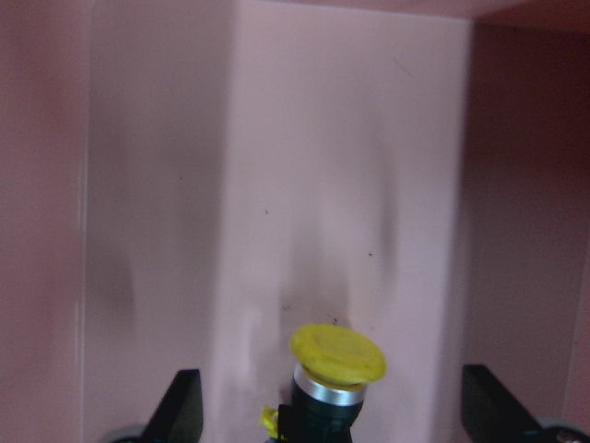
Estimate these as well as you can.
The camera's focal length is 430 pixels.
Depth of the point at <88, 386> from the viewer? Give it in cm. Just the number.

18.4

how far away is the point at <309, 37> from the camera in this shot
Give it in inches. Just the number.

6.9

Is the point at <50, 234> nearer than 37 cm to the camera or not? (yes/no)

Yes

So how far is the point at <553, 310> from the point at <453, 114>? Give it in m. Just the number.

0.097

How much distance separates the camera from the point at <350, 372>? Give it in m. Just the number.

0.152

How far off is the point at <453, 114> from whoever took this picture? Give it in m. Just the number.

0.179

